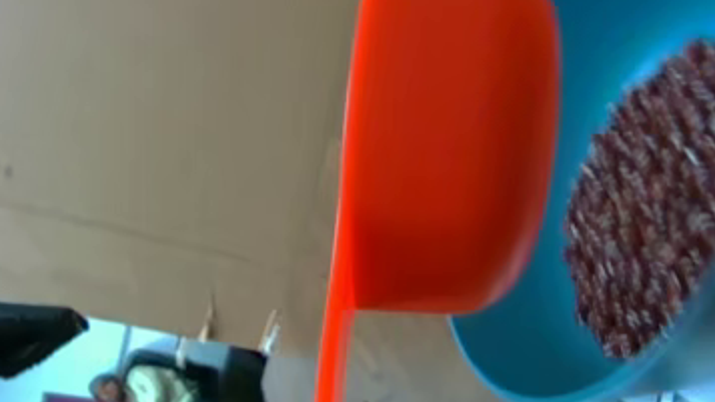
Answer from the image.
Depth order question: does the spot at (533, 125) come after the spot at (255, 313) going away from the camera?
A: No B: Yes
A
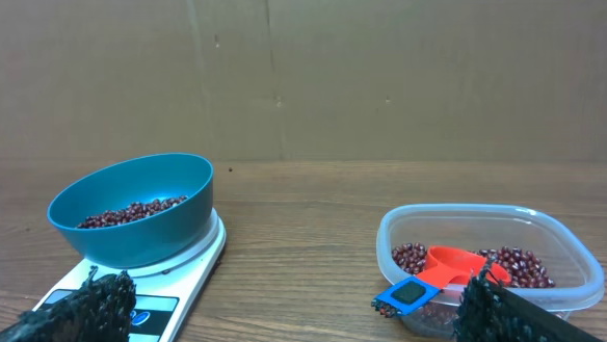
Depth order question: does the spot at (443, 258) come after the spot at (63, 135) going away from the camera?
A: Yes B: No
B
